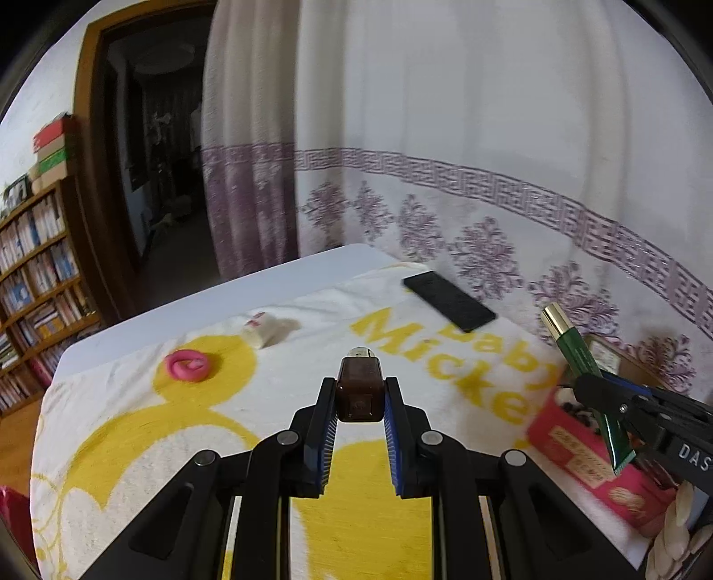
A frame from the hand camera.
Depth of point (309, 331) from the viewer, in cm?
~38.0 centimetres
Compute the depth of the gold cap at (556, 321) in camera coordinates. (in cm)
~15.1 centimetres
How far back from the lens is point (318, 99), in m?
~0.455 metres
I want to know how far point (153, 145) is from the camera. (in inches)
~89.9 inches
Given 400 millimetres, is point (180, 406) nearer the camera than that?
Yes
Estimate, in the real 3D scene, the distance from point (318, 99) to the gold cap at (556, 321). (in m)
~0.602 metres
